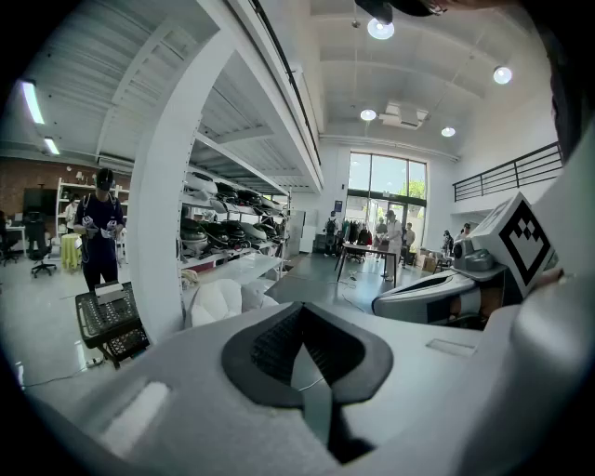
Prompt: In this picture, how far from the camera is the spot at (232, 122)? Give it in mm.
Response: 1788 millimetres

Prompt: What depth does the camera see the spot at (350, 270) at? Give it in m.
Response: 3.597 metres

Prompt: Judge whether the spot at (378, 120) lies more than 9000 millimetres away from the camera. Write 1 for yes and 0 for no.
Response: 0

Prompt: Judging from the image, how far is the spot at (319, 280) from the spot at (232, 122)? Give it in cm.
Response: 327.5 centimetres

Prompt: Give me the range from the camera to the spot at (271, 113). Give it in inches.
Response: 52.4 inches

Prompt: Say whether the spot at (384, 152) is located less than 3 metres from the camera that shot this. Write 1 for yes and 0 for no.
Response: 0

